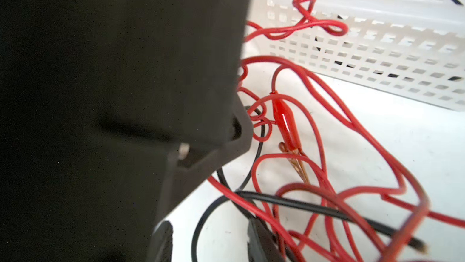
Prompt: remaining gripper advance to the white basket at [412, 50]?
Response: Roughly 7.9 centimetres.

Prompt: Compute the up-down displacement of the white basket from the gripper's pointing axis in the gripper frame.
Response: Offset is 6.3 centimetres up.

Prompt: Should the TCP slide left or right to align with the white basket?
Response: Right, no doubt.

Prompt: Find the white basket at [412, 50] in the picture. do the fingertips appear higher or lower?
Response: The fingertips are lower in the picture.

